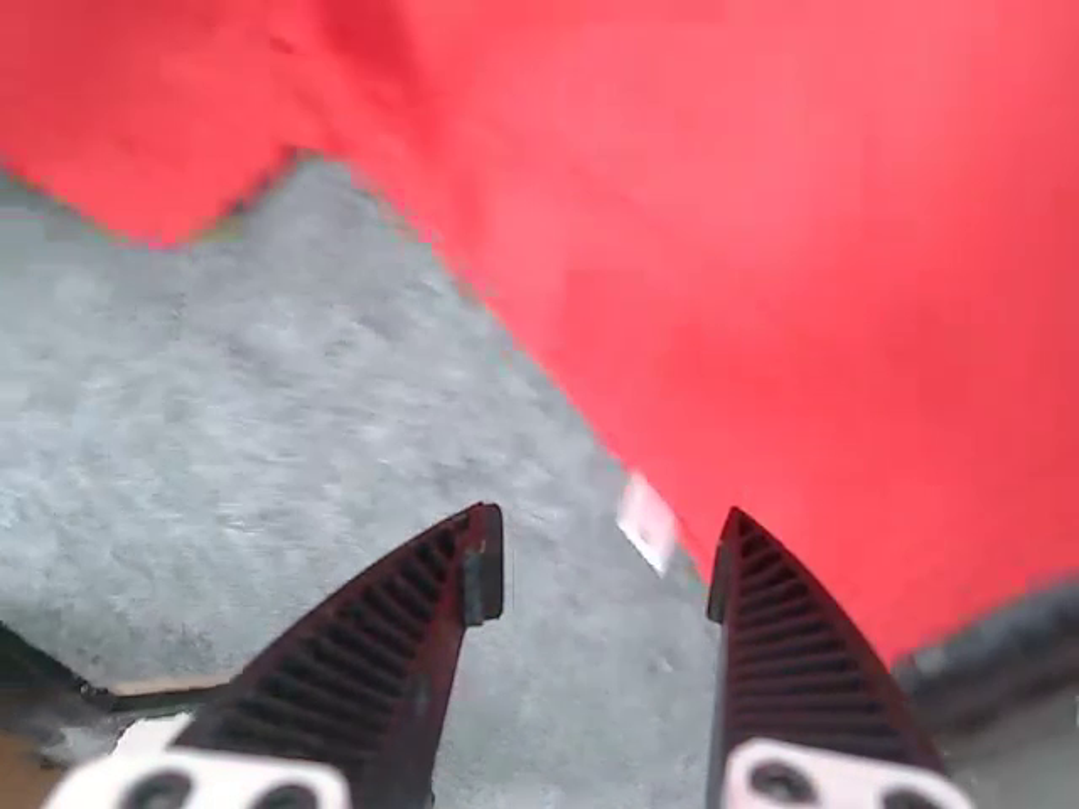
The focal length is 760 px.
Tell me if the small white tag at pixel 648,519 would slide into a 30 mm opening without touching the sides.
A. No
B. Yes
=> B. Yes
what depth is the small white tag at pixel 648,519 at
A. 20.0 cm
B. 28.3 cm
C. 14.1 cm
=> A. 20.0 cm
